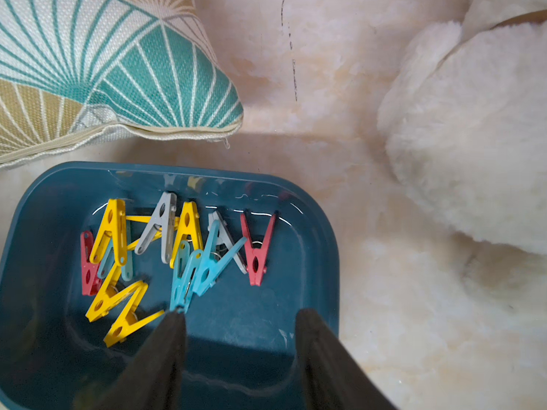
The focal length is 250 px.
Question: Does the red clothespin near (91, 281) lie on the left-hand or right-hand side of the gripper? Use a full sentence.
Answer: To center on the red clothespin near (91, 281), the arm must translate left.

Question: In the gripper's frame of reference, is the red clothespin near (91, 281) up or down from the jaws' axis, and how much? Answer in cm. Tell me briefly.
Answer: It's 8.7 cm down.

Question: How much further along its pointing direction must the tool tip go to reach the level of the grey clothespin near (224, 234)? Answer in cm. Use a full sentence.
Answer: The fingertips would draw even with the grey clothespin near (224, 234) after a forward move of 11.4 cm.

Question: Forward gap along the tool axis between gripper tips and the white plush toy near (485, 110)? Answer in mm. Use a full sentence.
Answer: Along the tool axis, the white plush toy near (485, 110) sits beyond the tool tip by 61 mm.

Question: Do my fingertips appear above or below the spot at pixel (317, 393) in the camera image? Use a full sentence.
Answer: In the camera image, the fingertips are above the spot at pixel (317, 393).

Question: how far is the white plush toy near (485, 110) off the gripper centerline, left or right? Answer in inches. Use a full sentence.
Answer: With respect to the gripper tips, the lateral displacement of the white plush toy near (485, 110) is 4.6 in to the right.

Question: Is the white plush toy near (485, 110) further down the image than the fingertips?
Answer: No.

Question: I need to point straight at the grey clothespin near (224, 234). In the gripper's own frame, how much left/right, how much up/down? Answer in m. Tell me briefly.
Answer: It's 0.013 m to the left and 0.041 m down.

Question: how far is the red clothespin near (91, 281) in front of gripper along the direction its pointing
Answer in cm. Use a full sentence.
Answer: Counting only the direction the gripper points, the red clothespin near (91, 281) is ahead of the jaw tips by 10.8 cm.

